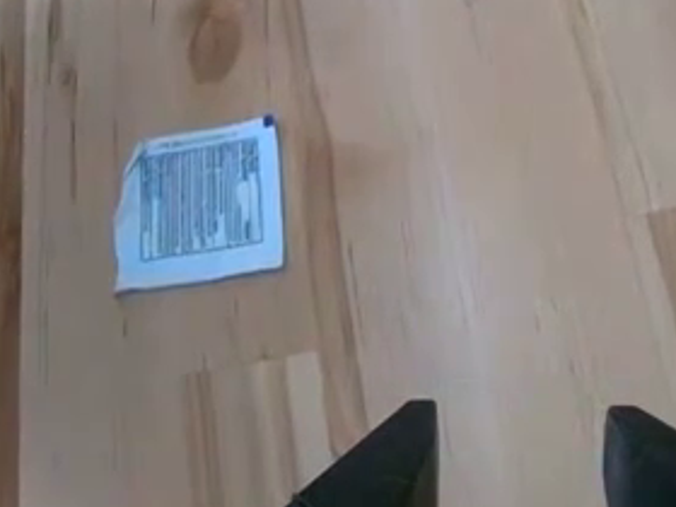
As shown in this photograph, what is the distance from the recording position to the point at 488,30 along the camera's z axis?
23.9cm

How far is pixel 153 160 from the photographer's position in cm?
25.4

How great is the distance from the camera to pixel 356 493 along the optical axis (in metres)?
0.075

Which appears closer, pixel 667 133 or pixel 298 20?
pixel 667 133

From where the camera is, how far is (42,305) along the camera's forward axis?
0.245 m

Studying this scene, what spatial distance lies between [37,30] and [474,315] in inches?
7.17

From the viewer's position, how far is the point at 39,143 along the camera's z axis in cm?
26.8

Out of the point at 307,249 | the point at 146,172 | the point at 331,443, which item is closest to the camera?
the point at 331,443

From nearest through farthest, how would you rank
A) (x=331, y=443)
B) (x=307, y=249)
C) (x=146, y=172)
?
(x=331, y=443)
(x=307, y=249)
(x=146, y=172)

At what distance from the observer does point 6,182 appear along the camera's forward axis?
266 mm

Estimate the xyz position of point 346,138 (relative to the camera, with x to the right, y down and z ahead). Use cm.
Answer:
(0.3, -3.4, 23.8)

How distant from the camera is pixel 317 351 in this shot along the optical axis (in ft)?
0.707

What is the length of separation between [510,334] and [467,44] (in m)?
0.093

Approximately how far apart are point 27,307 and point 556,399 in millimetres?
157

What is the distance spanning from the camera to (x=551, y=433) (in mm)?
190

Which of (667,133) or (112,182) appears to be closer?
(667,133)

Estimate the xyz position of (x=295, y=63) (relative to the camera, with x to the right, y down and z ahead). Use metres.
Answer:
(-0.012, -0.059, 0.254)

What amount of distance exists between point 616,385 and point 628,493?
0.351ft

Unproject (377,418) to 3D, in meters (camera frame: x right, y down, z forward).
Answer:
(0.011, 0.043, 0.204)

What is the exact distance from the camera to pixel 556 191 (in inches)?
8.41

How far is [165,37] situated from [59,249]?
3.04 inches

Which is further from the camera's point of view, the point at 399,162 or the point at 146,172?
the point at 146,172

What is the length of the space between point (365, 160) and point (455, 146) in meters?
0.027
